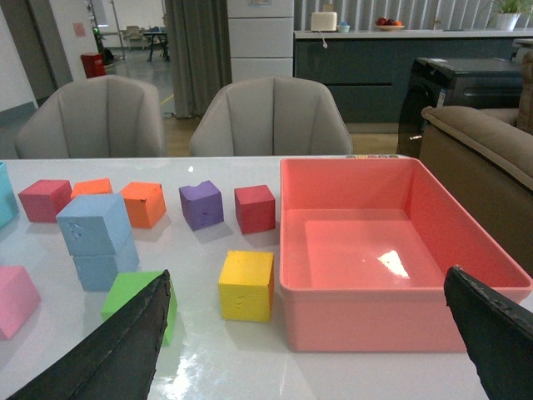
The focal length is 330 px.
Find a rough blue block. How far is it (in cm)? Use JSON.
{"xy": [95, 225], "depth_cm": 40.4}
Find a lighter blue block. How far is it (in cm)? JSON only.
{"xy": [97, 271], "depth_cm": 44.0}
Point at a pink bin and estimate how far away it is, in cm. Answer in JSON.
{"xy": [375, 232], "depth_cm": 56.6}
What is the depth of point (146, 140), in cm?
100.7
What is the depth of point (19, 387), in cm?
34.8
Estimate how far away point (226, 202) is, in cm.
66.9
